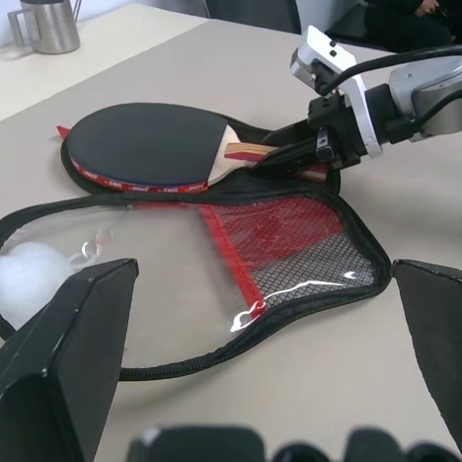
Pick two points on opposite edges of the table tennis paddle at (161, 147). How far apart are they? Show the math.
True span: about 20.3 cm
Opposite edges: (66, 145), (271, 150)
Span in pixels = sqrt((271 - 66)^2 + (150 - 145)^2) = 205 px
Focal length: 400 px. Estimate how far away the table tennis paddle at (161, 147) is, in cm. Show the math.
Distance = focal length * true span / span in pixels = 400 * 20.3 / 205 = 39.6 cm
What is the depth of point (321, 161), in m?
0.333
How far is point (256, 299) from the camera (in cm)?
26.8
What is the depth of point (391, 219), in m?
0.351
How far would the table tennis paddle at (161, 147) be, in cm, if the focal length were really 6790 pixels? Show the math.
Distance = focal length * true span / span in pixels = 6790 * 20.3 / 205 = 672.4 cm
